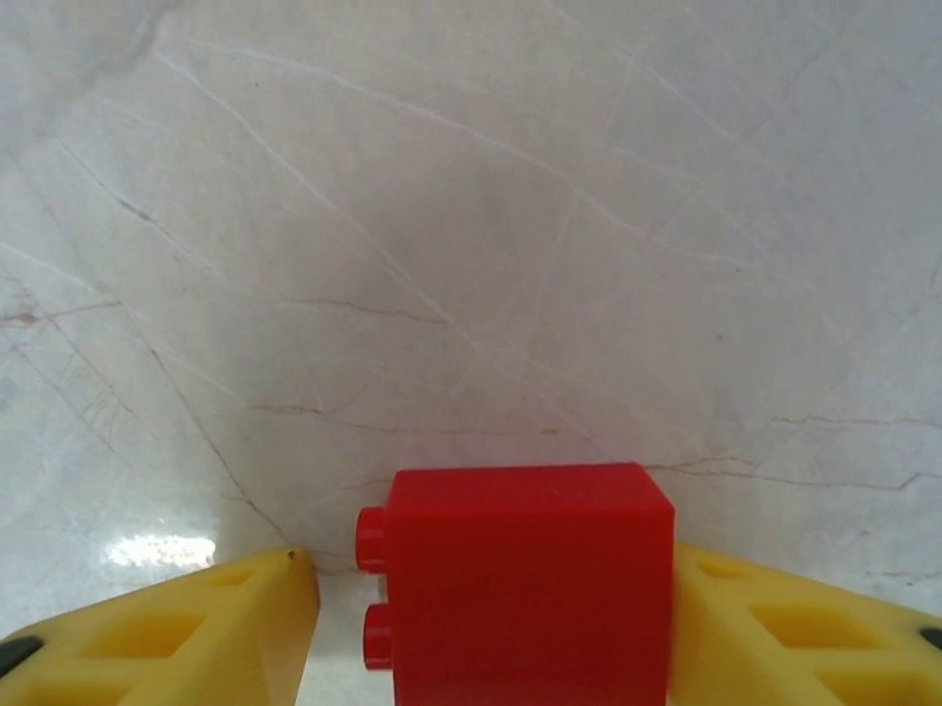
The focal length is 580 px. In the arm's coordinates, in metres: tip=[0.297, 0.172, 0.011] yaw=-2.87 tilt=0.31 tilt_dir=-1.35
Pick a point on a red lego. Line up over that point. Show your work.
Red lego: at (515, 589)
Spot straight below the gripper: (473, 573)
Error right in the picture: about 0.005 m
Error up in the picture: about 0.008 m, after correcting for the viewing angle (in raw pixels, the point is below the landing spot)
Picture right, in the arm's axes = (cos(yaw), sin(yaw)) = (cos(-2.87), sin(-2.87)) = (-0.963, -0.268)
Picture up, in the arm's axes = (-sin(yaw), cos(yaw)) = (0.268, -0.963)
Move = error right * picture right + error up * picture up = 0.005 * (-0.963, -0.268) + 0.008 * (0.268, -0.963) = (-0.003, -0.009) m
Target = tip + move = (0.297, 0.172) + (-0.003, -0.009) = (0.294, 0.163) m
Length of the move = sqrt((-0.003)^2 + (-0.009)^2) = 0.009 m
Lined up before the move (within 0.02 m)? 0.009 < 0.02, so yes
